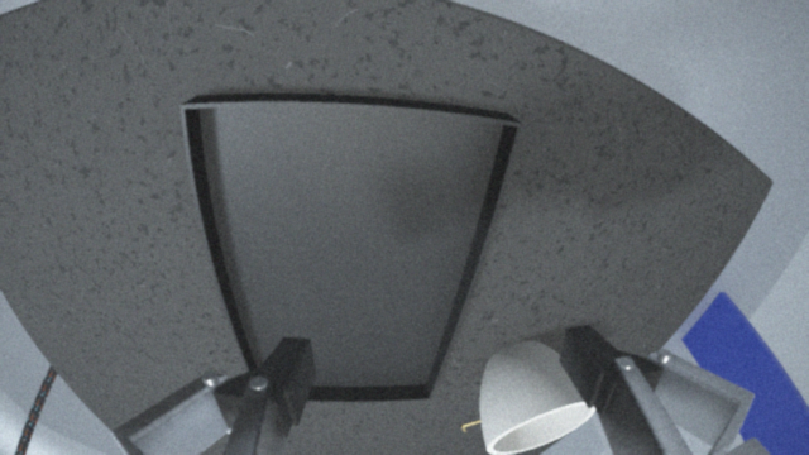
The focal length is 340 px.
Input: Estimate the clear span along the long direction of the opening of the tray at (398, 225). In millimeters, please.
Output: 210 millimetres
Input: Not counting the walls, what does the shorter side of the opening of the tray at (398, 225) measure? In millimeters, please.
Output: 130 millimetres
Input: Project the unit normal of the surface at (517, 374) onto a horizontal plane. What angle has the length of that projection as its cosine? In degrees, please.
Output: 13°
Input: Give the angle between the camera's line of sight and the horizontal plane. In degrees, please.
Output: 55°
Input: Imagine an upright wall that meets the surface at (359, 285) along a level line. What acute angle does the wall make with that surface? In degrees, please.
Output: 90°
